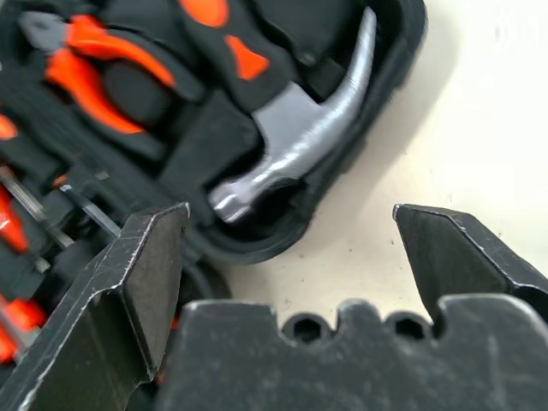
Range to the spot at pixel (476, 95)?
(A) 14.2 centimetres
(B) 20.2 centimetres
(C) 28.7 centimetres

(A)

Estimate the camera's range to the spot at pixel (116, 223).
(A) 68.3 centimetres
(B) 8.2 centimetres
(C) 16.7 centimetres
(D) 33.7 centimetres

(C)

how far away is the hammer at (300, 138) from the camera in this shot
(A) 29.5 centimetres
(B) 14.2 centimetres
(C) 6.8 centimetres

(B)

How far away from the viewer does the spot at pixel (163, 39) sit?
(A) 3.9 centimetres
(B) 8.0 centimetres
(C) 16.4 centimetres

(C)

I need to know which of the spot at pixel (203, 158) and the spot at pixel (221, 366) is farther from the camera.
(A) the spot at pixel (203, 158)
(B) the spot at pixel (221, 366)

(A)

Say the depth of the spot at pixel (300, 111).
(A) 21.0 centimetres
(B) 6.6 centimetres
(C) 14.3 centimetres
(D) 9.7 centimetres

(C)

